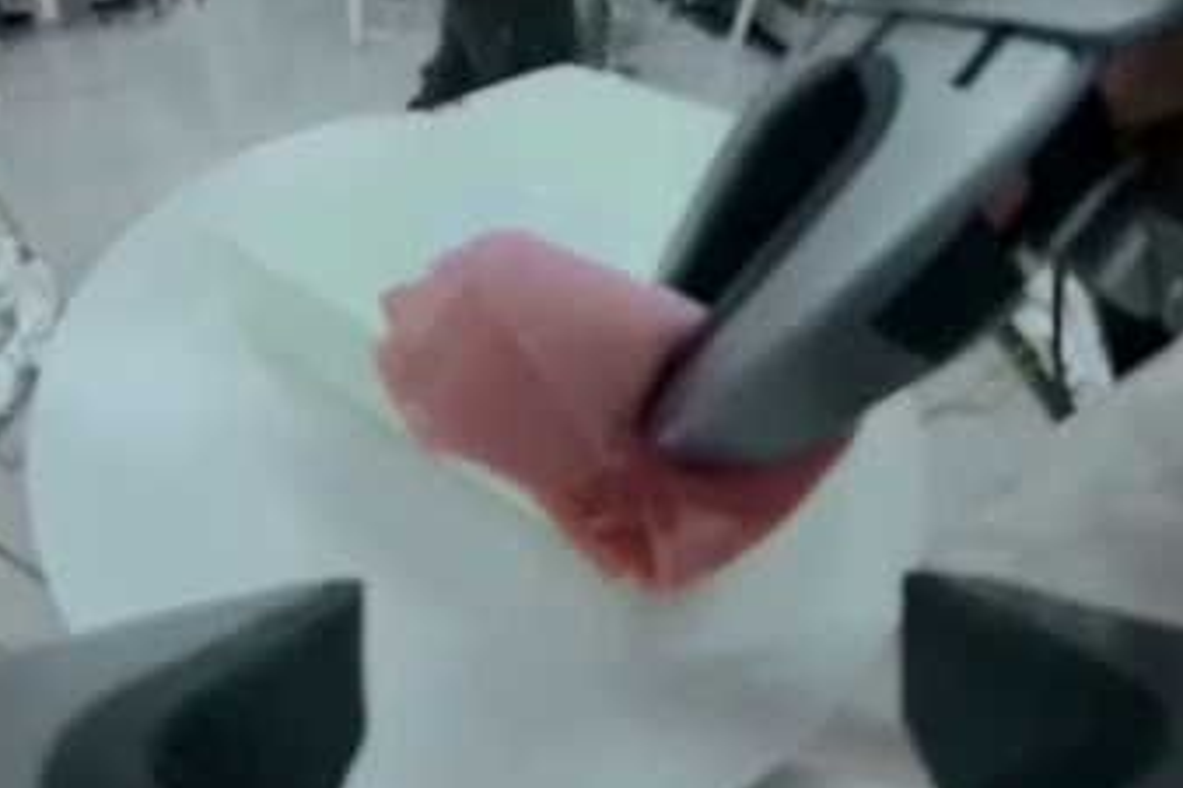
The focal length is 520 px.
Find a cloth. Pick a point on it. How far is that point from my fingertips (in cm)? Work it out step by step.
Where the fingertips would meet: pixel (671, 569), depth ≈ 11.0 cm
Cloth: pixel (544, 397), depth ≈ 10.8 cm
Forward = object depth - fingertip depth = 10.8 - 11.0 = -0.2 cm
Right of the fingertips ≈ -2.7 cm
Down from the fingertips ≈ -3.9 cm
Distance = √(forward² + right² + down²) = √((-0.2)² + (-2.7)² + (-3.9)²) = 4.7 cm
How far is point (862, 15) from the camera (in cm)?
11.7
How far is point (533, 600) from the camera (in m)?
0.181
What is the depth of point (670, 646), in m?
0.176
